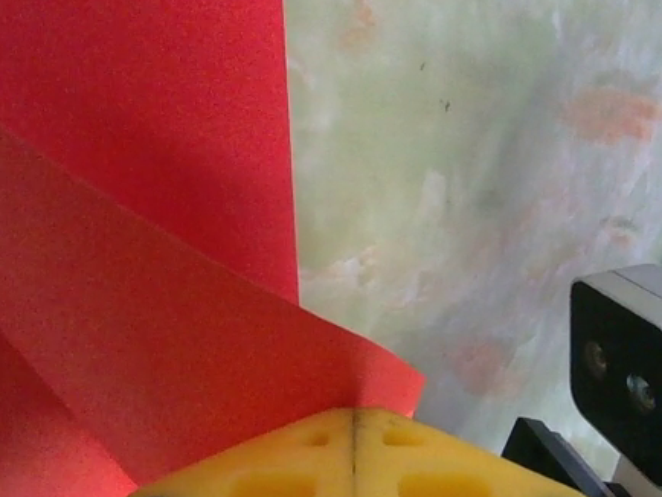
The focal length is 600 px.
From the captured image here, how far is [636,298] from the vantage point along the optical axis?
0.145 m

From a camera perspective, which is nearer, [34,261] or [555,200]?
[34,261]

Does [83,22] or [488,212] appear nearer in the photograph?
[83,22]

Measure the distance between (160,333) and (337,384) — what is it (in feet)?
0.084

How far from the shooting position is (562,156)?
0.764ft

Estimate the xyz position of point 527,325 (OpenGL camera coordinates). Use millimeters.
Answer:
(80, -31, -244)

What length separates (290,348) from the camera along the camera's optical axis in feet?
0.267

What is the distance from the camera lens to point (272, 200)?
0.372 feet

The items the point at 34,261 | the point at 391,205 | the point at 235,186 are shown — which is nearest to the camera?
the point at 34,261

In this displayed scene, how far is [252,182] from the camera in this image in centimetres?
10.8

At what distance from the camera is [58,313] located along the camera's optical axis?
0.074m

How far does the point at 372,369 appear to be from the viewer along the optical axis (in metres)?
0.090

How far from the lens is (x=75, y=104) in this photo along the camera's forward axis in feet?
0.264

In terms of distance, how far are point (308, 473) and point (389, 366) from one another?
0.085ft

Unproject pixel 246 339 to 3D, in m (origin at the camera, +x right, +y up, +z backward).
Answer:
(-0.011, -0.012, -0.079)

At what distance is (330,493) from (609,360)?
4.49 inches

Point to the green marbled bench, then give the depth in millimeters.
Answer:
(546, 78), 205 millimeters

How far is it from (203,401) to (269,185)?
44 mm
